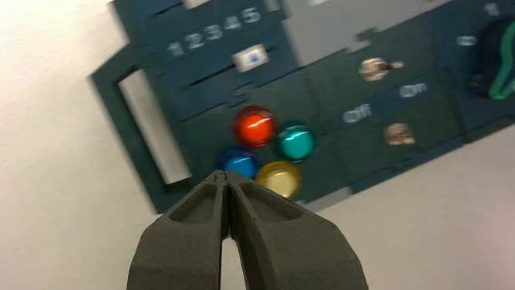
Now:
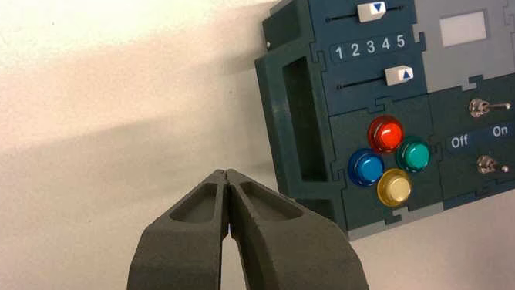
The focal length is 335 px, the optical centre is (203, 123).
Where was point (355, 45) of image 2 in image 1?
[193, 36]
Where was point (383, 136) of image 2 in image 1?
[250, 130]
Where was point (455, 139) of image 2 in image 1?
[350, 113]
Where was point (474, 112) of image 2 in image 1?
[367, 76]
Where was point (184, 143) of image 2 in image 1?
[87, 161]
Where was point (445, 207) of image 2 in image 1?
[355, 191]
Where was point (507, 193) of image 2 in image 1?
[489, 142]
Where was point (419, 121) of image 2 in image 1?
[296, 102]
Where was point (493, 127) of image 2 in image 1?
[400, 87]
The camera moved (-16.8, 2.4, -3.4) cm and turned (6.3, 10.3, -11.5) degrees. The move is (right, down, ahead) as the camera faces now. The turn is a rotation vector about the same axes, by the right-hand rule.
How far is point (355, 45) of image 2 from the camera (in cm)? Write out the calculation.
Match in image 1: (193, 36)
Lens distortion: small
With the camera's turn undone = (193, 36) rotated by (-6.3, -10.3, 11.5) degrees = (147, 67)
Disparity in x = 147 - 355 = -208 px
Pixels from centre = 147 - 203 = -56 px
Depth = (focal length * move right - pixels from centre * move ahead) / disparity = (335 * (-16.8) - (-56) * (-3.4)) / (-208) = (-5628 - 190.4) / (-208) = -5818.4 / (-208) = 28.0 cm
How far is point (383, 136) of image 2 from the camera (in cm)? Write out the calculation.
Match in image 1: (250, 130)
Lens distortion: small
With the camera's turn undone = (250, 130) rotated by (-6.3, -10.3, 11.5) degrees = (184, 170)
Disparity in x = 184 - 383 = -199 px
Pixels from centre = 184 - 203 = -19 px
Depth = (focal length * move right - pixels from centre * move ahead) / disparity = (335 * (-16.8) - (-19) * (-3.4)) / (-199) = (-5628 - 64.6) / (-199) = -5692.6 / (-199) = 28.6 cm
